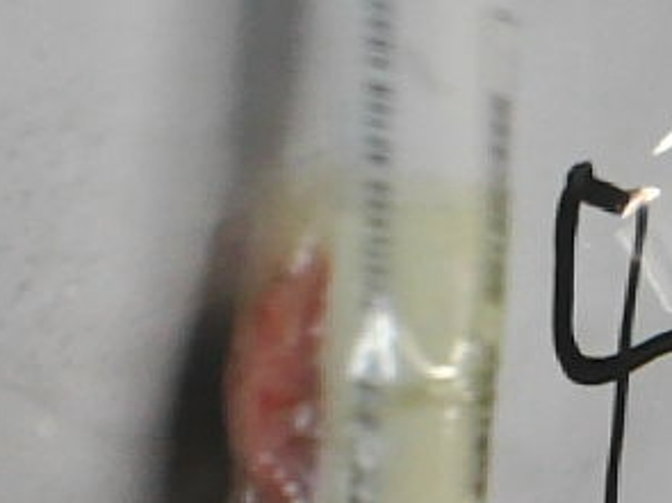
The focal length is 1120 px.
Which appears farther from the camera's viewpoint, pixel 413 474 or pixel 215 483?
pixel 215 483

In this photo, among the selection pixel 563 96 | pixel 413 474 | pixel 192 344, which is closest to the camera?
pixel 413 474

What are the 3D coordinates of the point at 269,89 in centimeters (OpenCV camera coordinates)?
(-0.7, -1.8, 12.5)

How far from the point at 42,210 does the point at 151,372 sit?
2.2 centimetres

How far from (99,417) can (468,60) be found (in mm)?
53

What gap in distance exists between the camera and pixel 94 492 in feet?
0.389

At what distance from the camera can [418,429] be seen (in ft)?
0.325

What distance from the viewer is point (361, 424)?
0.099 meters

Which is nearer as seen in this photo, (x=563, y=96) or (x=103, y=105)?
(x=103, y=105)

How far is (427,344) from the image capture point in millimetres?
99

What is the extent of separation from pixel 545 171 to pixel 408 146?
0.069 m

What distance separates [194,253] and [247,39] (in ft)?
0.078

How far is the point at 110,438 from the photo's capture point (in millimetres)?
119

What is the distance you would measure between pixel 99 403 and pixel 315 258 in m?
0.032

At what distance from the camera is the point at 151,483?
123 mm

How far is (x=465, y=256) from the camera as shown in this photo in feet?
0.327

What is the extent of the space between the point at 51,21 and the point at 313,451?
0.153 ft

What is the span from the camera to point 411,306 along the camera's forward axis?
99 mm

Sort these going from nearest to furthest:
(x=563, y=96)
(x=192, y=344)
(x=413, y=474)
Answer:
(x=413, y=474)
(x=192, y=344)
(x=563, y=96)

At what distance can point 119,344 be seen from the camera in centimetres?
11.8

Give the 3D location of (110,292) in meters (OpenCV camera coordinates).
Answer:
(-0.023, 0.004, 0.116)

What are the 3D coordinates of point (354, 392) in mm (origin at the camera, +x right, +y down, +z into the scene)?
(2, 13, 99)

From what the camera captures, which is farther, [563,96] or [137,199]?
[563,96]
